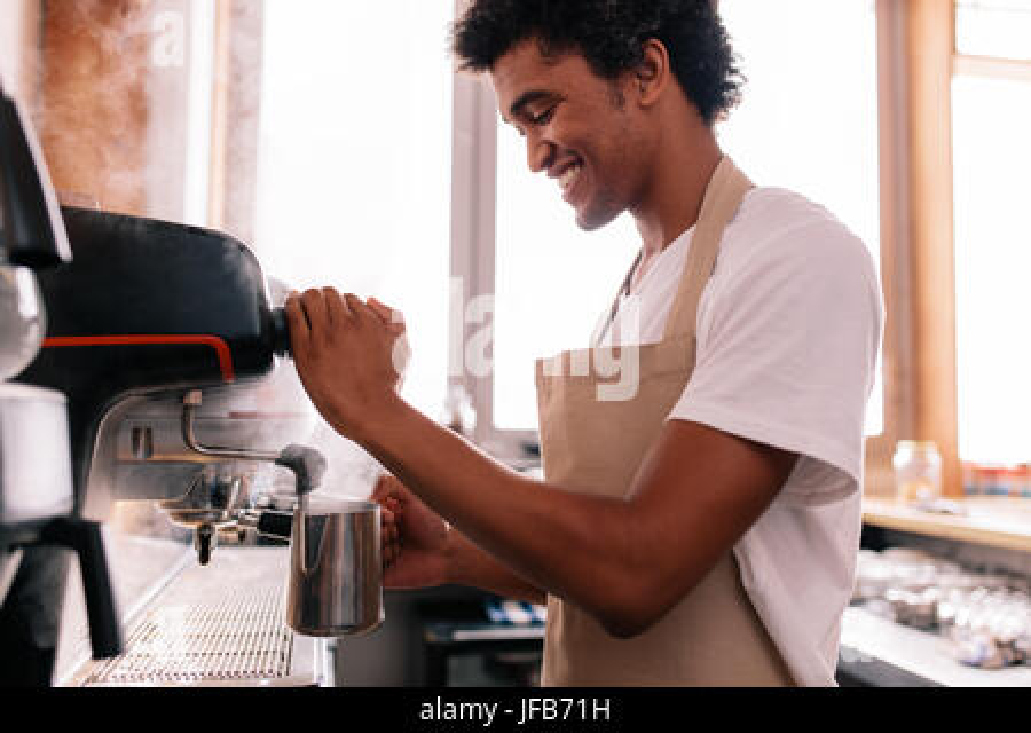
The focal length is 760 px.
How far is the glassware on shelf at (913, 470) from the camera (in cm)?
209.2
